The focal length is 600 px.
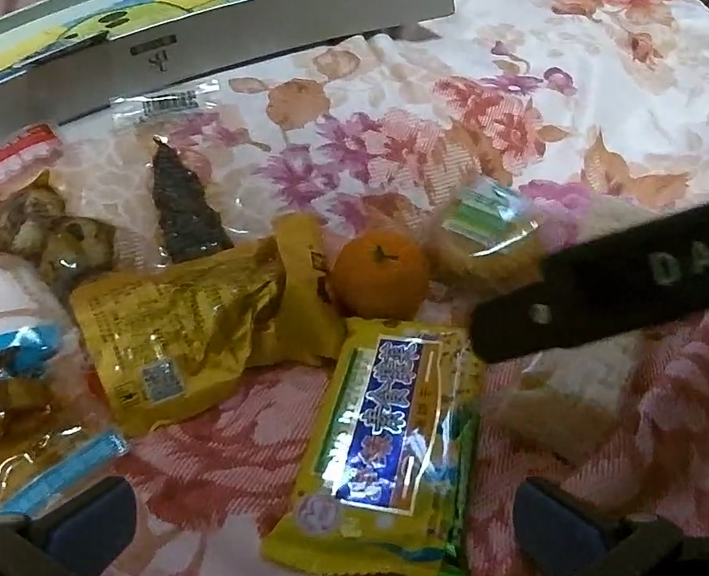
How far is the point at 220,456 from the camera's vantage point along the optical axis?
0.184 m

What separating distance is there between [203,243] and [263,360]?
5.5cm

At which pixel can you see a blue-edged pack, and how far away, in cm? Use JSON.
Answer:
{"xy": [1, 417], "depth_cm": 17.4}

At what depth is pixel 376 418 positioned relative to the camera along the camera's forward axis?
0.185 meters

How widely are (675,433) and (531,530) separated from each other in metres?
0.076

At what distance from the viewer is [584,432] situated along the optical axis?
17.3 centimetres

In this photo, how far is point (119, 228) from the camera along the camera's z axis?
0.764ft

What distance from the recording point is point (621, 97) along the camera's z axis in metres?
0.337

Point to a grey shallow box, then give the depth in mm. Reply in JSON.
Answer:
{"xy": [177, 58], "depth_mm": 279}

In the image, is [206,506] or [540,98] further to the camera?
[540,98]

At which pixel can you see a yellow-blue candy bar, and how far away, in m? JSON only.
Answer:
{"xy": [393, 449], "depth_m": 0.175}

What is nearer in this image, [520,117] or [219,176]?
[219,176]

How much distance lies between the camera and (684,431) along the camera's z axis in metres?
0.163

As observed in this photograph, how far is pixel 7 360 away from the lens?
19.2 cm

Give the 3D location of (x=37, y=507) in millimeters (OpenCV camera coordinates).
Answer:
(-102, 70, 162)

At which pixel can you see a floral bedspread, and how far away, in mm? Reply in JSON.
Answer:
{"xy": [600, 50], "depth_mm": 345}

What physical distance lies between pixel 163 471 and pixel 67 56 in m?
0.204

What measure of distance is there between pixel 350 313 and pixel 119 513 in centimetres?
12.9

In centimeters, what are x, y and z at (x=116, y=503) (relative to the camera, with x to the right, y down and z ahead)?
(-5.2, 4.6, 11.5)

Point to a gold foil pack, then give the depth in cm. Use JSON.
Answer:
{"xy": [193, 337], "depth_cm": 20.3}

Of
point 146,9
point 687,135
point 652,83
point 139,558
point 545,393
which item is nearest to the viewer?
point 139,558

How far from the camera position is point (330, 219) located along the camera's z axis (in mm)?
264
